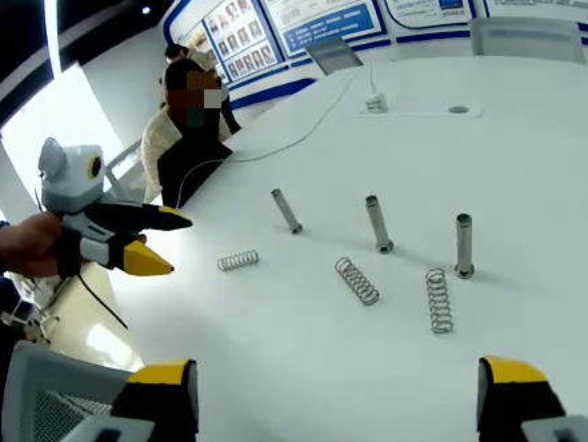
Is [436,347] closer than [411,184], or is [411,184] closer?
[436,347]

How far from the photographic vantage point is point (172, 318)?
0.31m

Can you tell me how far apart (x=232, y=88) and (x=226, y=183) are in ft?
11.61

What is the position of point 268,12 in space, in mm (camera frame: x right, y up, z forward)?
(-359, 2146, 2324)

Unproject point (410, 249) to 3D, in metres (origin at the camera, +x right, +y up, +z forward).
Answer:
(0.104, -0.025, 0.237)

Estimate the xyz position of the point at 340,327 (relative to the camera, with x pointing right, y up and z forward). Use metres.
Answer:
(0.035, -0.084, 0.208)

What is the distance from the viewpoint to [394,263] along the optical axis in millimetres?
232

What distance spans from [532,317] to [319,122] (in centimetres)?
57.4

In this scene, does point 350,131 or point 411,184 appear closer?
point 411,184

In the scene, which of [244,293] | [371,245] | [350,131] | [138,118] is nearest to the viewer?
[371,245]

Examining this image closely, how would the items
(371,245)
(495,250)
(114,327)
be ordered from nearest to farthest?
(495,250)
(371,245)
(114,327)

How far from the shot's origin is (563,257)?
0.15 m

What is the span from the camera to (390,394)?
0.15 metres

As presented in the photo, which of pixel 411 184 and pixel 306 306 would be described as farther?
pixel 411 184

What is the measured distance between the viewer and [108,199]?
0.28m

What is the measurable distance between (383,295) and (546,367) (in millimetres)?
141

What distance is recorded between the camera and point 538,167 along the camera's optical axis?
0.23 metres

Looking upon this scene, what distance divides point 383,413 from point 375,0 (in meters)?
2.45

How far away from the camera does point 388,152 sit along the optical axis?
0.38 metres

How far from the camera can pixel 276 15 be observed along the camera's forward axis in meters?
2.29

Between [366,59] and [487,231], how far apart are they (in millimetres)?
2419

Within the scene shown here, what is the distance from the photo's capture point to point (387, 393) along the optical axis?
0.496 ft

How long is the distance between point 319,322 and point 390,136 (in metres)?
0.33
